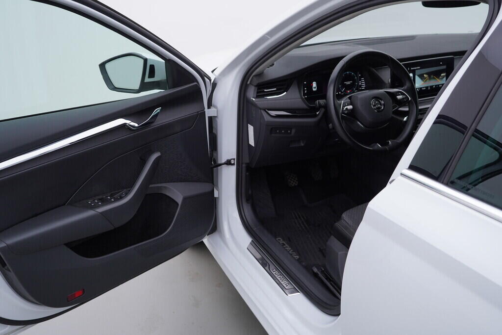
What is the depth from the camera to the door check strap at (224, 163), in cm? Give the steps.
Edges: (211, 166), (235, 162)
True size across the view ≈ 10.1 cm
Size in pixels = √((235 - 211)² + (166 - 162)²) = 24 px
Focal length ≈ 500 px
Depth = focal length · true size / size in pixels = 500 · 10.1 / 24 = 210.4 cm
